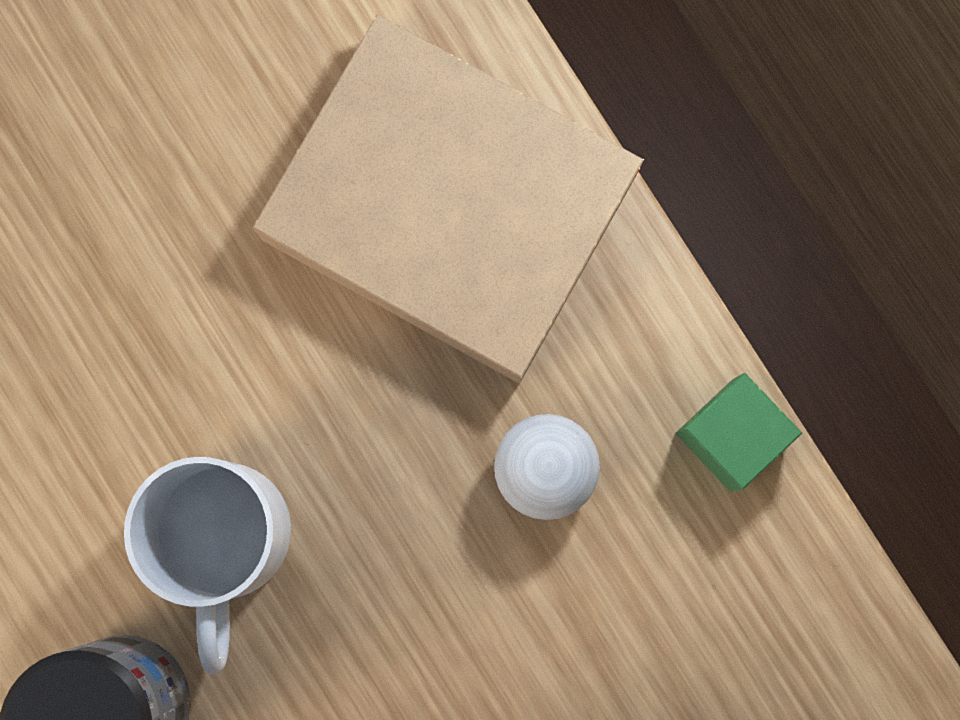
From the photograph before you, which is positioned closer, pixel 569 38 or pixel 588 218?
pixel 588 218

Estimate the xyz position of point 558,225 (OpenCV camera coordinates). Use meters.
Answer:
(0.042, -0.073, 0.848)

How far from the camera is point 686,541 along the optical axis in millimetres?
870

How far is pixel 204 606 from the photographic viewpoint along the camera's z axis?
799 mm

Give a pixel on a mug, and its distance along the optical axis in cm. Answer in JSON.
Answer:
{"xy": [207, 541], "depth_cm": 86.5}

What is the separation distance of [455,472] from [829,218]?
810 mm

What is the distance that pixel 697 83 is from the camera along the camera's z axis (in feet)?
5.31

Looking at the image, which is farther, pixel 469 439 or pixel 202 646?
pixel 469 439

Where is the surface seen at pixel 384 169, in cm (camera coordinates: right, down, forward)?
(-5.2, -10.3, 85.1)

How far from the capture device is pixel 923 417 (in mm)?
1585

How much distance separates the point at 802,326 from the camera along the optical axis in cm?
159.4

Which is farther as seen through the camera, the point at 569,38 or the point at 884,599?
the point at 569,38

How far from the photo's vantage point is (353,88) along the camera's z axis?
0.85 meters

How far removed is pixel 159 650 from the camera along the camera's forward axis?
847mm

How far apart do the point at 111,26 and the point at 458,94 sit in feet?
0.69

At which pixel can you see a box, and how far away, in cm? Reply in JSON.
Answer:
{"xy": [447, 198], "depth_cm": 84.9}

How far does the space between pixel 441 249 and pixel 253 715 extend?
275 mm

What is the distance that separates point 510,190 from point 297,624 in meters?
0.27

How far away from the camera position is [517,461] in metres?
0.82
